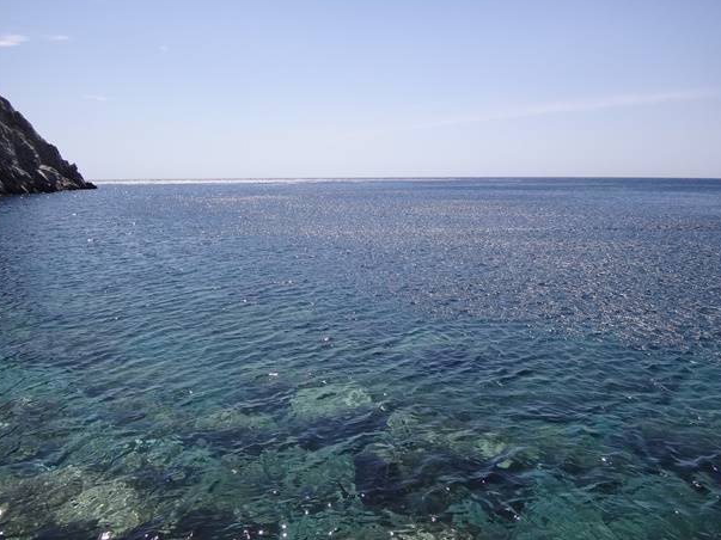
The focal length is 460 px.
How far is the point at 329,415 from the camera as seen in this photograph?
57.0 ft

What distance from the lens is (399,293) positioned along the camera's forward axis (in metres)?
35.7

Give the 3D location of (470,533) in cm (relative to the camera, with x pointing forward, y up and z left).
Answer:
(1145, -663, -276)

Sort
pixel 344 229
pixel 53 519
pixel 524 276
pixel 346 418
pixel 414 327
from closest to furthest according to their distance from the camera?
pixel 53 519 → pixel 346 418 → pixel 414 327 → pixel 524 276 → pixel 344 229

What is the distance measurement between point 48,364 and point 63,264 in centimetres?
2725

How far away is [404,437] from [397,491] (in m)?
2.88

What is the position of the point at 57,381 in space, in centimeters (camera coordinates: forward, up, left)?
(1957, -484, 1308)

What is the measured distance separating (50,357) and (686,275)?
48.5 metres

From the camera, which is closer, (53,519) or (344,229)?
(53,519)

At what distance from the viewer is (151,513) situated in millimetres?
11837

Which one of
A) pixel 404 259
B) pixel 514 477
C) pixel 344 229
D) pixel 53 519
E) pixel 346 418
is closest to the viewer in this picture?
pixel 53 519

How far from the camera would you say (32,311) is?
2925 cm

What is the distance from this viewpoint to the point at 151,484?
13036 mm

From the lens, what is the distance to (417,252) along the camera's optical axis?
5448 centimetres

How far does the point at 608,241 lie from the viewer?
62.5 meters

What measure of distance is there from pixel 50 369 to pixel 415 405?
54.5ft

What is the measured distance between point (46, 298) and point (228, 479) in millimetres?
26849

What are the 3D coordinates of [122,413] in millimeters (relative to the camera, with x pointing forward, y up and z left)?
(16993, -5412, 8922)

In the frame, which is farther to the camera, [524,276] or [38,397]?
[524,276]

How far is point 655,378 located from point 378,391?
1258 centimetres

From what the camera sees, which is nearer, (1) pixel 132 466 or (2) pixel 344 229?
(1) pixel 132 466

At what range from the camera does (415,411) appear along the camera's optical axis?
57.7 feet

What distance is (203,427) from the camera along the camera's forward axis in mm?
16280
